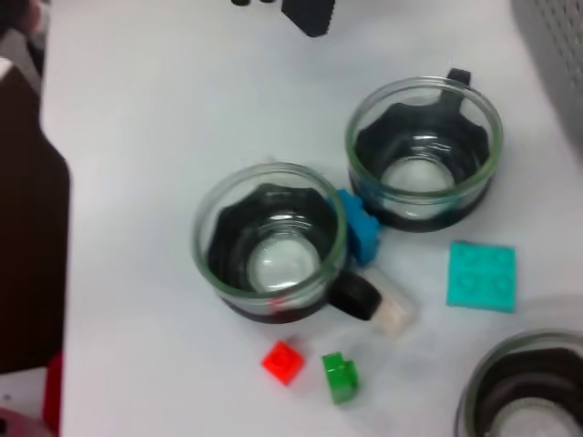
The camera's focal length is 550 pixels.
How far is the table located at column 165, row 109 from where the picture was taken?

0.376 metres

Can you tell me whether the point at column 43, row 285 or the point at column 120, row 227 is closer to the camera?

The point at column 120, row 227

what depth is the point at column 533, row 406 at

0.253 metres

Which is the more distant of the point at column 430, row 64 and the point at column 386, row 364?

The point at column 430, row 64

Find the distance between the point at column 537, row 78 and the camera.

0.335 metres

